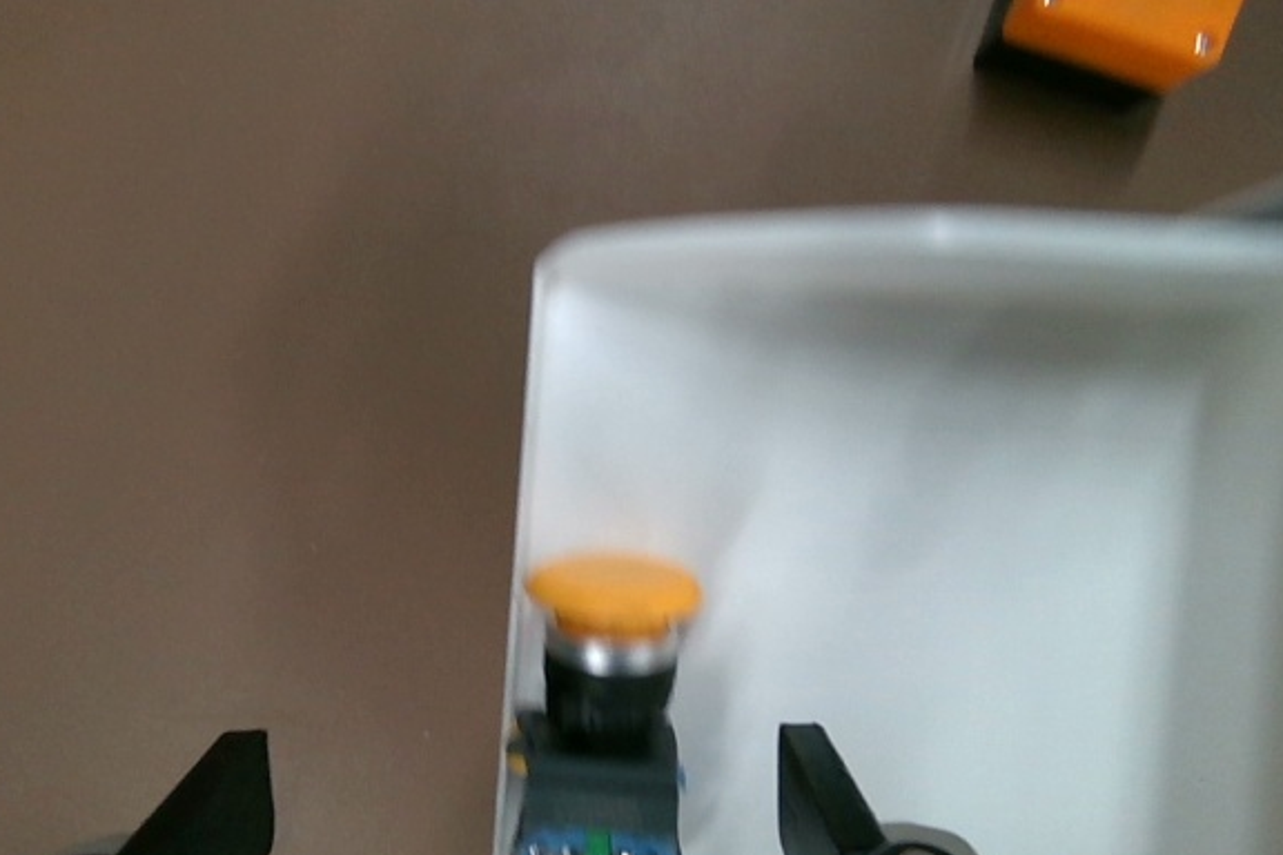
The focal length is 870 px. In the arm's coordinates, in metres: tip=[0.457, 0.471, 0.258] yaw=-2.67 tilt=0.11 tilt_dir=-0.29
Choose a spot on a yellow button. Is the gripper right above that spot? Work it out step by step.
Yellow button: at (613, 749)
Where the gripper would land: (559, 644)
Error right in the image ≈ 0.014 m
Error up in the image ≈ -0.031 m
Image right, in the arm's axes = (cos(yaw), sin(yaw)) = (cos(-2.67), sin(-2.67)) = (-0.891, -0.454)
Image up, in the arm's axes = (-sin(yaw), cos(yaw)) = (0.454, -0.891)
Move = error right * image right + error up * image up = 0.014 * (-0.891, -0.454) + (-0.031) * (0.454, -0.891) = (-0.027, 0.021) m
Target = tip + move = (0.457, 0.471) + (-0.027, 0.021) = (0.430, 0.492) m
Distance to move = sqrt((-0.027)^2 + 0.021^2) = 0.034 m
Lined up (within 0.02 m)? 0.034 >= 0.02, so no
